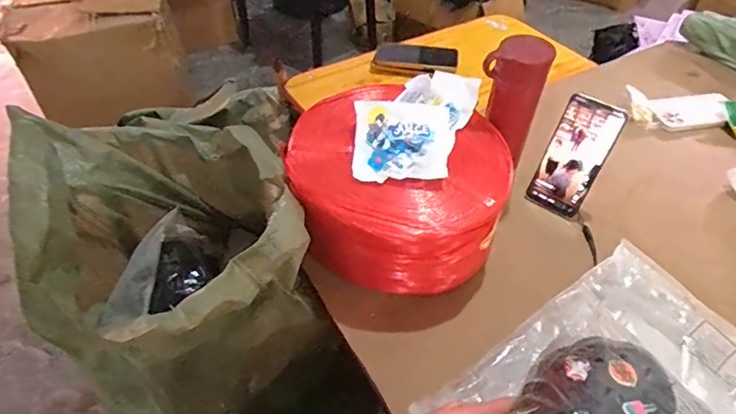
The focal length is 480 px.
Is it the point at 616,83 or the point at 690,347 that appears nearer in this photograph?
the point at 690,347

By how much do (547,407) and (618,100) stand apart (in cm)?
65.9

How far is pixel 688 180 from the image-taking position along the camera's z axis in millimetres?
750

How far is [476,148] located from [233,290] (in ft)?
1.10

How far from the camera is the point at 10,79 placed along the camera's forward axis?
6.847ft

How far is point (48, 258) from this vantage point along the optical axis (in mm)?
534

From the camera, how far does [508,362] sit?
538 mm

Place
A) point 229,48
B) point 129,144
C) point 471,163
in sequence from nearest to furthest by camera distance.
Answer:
1. point 471,163
2. point 129,144
3. point 229,48

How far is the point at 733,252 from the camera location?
0.68 metres

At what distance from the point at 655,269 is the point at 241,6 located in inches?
78.89

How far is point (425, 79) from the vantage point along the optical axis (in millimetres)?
648

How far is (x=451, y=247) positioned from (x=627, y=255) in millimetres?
253

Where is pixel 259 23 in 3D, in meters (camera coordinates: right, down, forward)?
(-0.491, -0.834, 2.193)

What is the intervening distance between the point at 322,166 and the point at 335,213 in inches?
2.76

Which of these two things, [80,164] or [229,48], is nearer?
[80,164]

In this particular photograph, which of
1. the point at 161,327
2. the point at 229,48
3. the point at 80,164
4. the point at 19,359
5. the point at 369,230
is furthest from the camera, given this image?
the point at 229,48

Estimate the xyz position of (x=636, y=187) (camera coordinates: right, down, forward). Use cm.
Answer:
(40.8, -2.9, 73.5)

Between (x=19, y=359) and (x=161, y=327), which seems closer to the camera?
(x=161, y=327)

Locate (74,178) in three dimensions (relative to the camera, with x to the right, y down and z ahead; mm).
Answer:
(-423, -40, 697)

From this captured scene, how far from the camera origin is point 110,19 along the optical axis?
1467 millimetres

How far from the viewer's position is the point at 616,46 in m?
1.38

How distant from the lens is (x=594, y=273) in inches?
23.71

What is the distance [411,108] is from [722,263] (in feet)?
1.59
